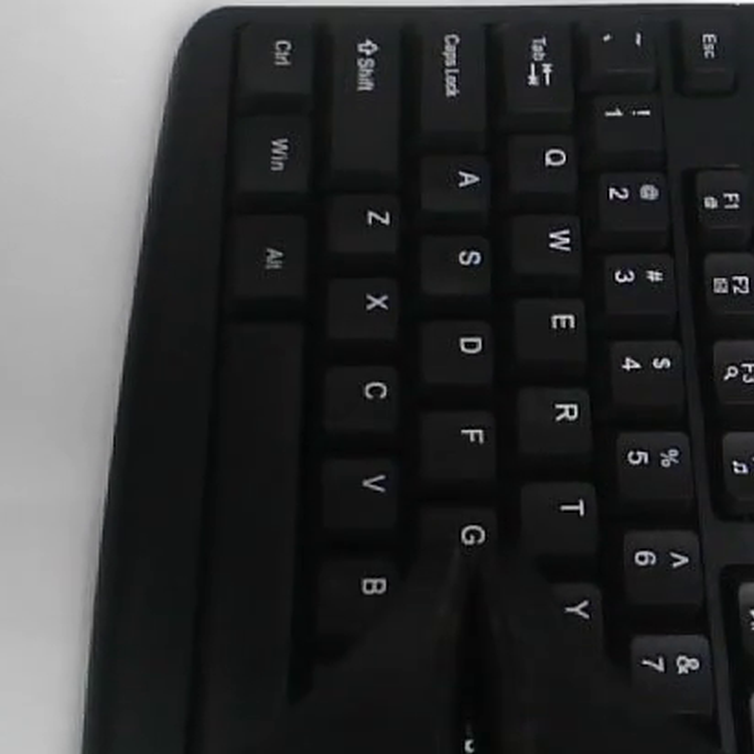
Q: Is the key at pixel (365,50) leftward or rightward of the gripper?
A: Left.
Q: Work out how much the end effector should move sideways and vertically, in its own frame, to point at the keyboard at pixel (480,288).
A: 0.4cm right / 3.1cm up.
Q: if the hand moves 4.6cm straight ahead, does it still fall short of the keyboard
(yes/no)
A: Yes.
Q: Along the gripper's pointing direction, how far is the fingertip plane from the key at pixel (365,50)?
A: About 11.4cm.
